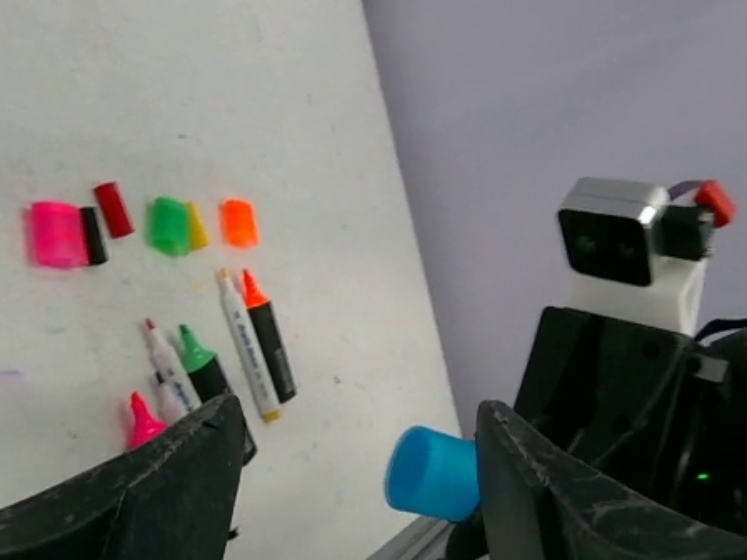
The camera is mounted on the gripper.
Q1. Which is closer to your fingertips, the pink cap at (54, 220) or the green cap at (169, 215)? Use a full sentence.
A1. If you compare the pink cap at (54, 220) and the green cap at (169, 215), the one nearest the gripper jaws is the pink cap.

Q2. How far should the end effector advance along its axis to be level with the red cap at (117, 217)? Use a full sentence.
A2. The red cap at (117, 217) lies ahead of the gripper tips, along the gripper axis, by 206 millimeters.

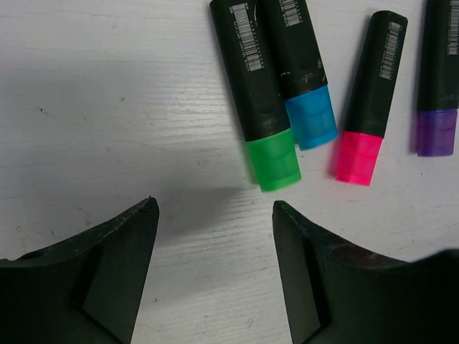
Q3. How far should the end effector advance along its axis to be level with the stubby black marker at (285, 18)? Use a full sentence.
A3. The stubby black marker at (285, 18) lies ahead of the gripper tips, along the gripper axis, by 71 millimeters.

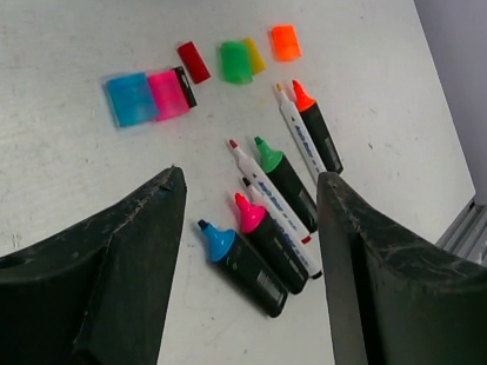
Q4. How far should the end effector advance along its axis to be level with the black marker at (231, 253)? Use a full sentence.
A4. The black marker at (231, 253) lies ahead of the gripper tips, along the gripper axis, by 52 millimeters.

